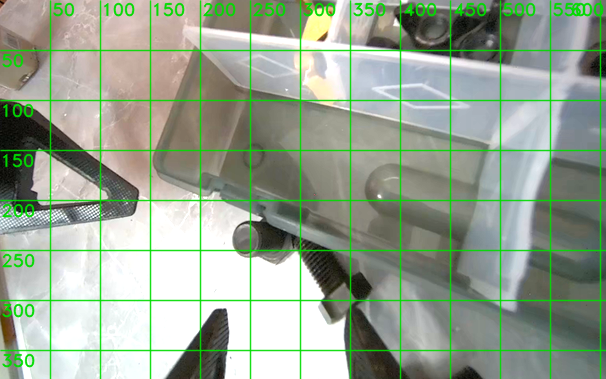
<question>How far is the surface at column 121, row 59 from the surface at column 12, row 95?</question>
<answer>16.5 centimeters</answer>
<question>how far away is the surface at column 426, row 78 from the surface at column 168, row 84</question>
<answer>18.9 centimeters</answer>
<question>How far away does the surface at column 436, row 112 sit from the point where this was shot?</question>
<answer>11.8 centimeters</answer>
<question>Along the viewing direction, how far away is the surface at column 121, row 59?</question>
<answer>22.2 centimeters</answer>
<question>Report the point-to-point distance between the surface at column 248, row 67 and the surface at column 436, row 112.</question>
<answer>9.3 centimeters</answer>
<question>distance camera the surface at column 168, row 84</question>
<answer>20.1 centimeters</answer>
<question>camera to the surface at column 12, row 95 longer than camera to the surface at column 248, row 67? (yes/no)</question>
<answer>yes</answer>
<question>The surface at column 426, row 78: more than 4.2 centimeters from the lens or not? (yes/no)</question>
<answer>yes</answer>
